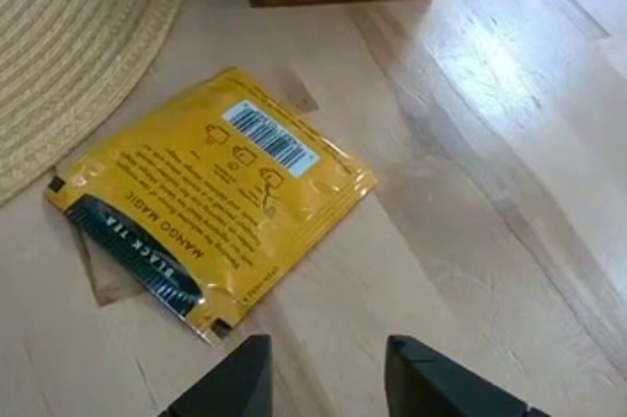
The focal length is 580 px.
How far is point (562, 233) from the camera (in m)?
0.185
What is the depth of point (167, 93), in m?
0.182
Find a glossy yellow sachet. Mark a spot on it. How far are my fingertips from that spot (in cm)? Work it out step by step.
Where the fingertips would meet: at (342, 369), depth ≈ 10.9 cm
Glossy yellow sachet: at (210, 192), depth ≈ 16.1 cm
Forward = object depth - fingertip depth = 16.1 - 10.9 = 5.2 cm
Right of the fingertips ≈ -3.2 cm
Down from the fingertips ≈ -4.0 cm
Straight-line distance = √(forward² + right² + down²) = √(5.2² + (-3.2)² + (-4.0)²) = 7.3 cm
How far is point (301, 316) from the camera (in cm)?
15.4
